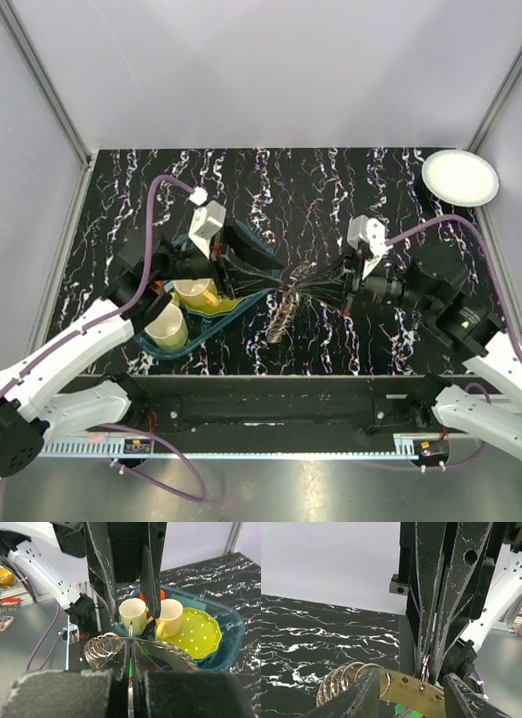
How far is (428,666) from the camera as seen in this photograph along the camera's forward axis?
169 mm

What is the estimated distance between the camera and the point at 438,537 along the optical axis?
0.587ft

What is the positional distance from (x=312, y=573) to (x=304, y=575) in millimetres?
24

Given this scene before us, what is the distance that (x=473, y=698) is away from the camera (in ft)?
0.327

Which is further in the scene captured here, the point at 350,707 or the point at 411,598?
the point at 411,598

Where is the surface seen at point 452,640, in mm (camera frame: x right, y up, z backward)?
(45, -15, -209)

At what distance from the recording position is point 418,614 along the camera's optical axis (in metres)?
0.189

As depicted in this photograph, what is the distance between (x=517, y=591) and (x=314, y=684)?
16.65 inches

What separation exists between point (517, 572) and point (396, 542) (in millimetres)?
333

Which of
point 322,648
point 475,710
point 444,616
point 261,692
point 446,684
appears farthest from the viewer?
point 322,648

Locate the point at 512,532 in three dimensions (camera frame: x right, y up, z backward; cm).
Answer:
(13.1, 9.4, -30.4)

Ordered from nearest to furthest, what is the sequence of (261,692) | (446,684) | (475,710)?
(475,710) < (446,684) < (261,692)

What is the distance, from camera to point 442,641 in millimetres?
172

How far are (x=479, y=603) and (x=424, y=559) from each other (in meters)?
0.067

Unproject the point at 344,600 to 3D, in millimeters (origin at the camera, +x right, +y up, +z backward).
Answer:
(-128, 53, -807)

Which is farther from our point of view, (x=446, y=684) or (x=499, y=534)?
(x=499, y=534)

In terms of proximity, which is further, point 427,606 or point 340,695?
point 427,606

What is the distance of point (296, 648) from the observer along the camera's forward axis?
0.633 metres

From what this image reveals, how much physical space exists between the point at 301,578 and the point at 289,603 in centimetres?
8.7

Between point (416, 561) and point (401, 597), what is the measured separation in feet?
2.108

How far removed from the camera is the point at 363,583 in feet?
2.653

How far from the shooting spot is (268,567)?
78.9 cm

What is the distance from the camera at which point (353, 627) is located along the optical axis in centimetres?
72.2
